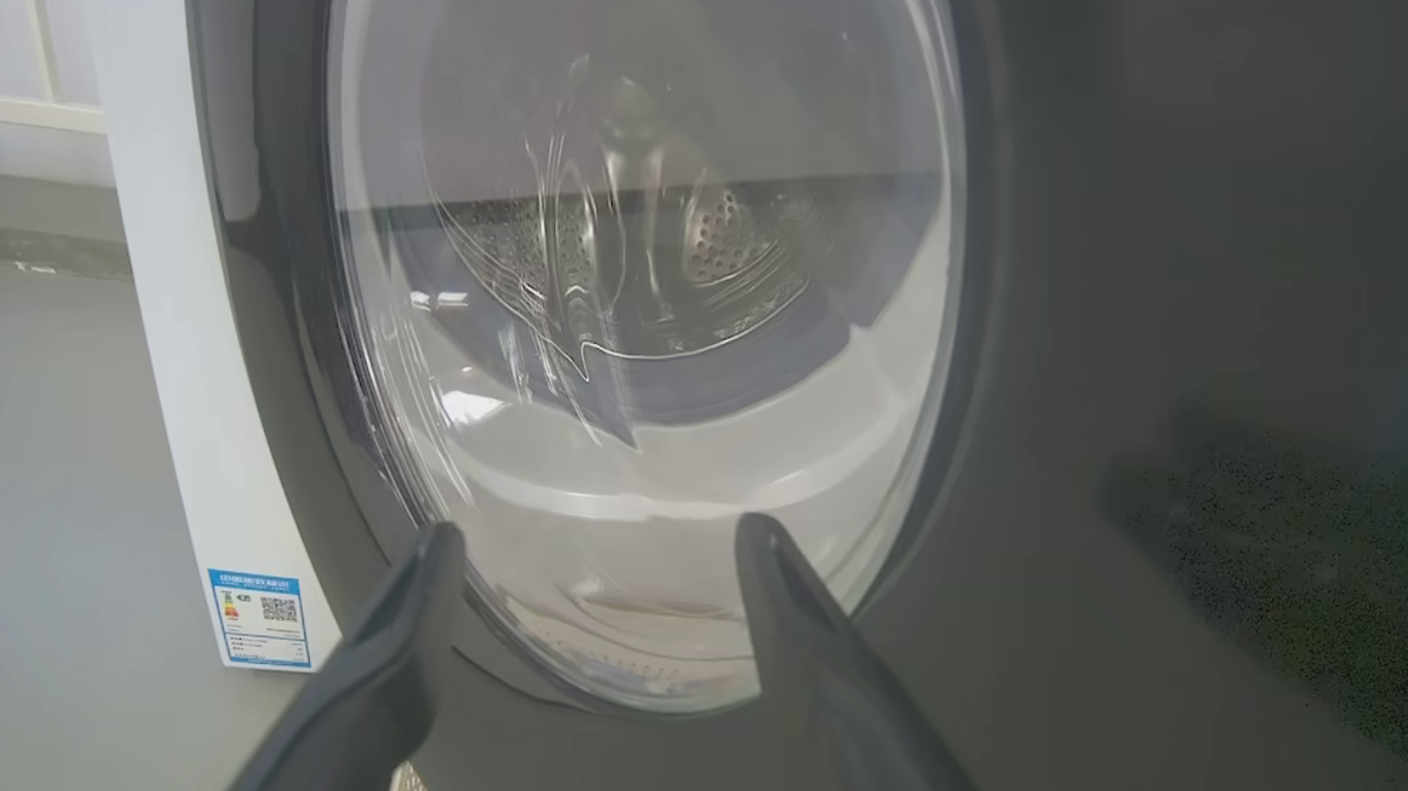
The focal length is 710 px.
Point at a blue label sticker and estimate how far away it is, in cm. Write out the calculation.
Position in the image: (259, 616)
Edge pixels: (217, 626), (305, 613)
Span in pixels = √((305 − 217)² + (626 − 613)²) = 89 px
Physical span ≈ 7.1 cm
Distance from the camera = focal length × physical span ÷ span in pixels = 710 × 7.1 ÷ 89 = 56.6 cm
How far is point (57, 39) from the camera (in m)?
1.002
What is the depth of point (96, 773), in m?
0.499
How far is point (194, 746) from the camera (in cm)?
52.9
